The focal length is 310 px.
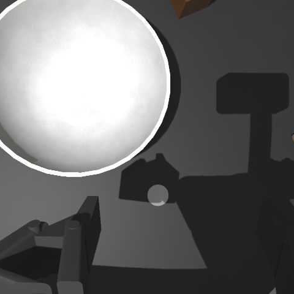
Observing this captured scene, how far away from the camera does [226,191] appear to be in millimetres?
297

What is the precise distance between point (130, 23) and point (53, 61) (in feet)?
0.261

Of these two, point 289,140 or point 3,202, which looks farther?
point 289,140

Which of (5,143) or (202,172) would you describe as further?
(202,172)

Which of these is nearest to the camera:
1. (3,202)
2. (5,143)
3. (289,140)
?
(5,143)

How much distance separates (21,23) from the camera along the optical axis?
0.814ft

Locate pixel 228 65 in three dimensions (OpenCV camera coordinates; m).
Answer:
(0.080, -0.081, 0.304)

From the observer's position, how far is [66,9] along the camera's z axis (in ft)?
0.839

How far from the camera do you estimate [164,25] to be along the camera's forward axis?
0.984ft

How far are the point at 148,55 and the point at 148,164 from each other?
0.098 metres

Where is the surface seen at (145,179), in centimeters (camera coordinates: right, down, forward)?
(-0.2, 3.0, 28.9)

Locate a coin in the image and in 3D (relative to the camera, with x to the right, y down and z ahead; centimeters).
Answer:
(157, 194), at (1.0, 4.5, 28.8)

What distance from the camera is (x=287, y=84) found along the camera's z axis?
0.310 meters

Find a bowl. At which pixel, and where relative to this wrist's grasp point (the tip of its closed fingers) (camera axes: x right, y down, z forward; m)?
(71, 84), offset (-0.083, -0.088, 0.139)

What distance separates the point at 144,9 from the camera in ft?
0.980

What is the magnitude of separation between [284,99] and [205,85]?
8.4 centimetres

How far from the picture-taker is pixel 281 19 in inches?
12.33

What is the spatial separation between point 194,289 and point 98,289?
0.089 m

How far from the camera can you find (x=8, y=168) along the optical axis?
0.277 metres
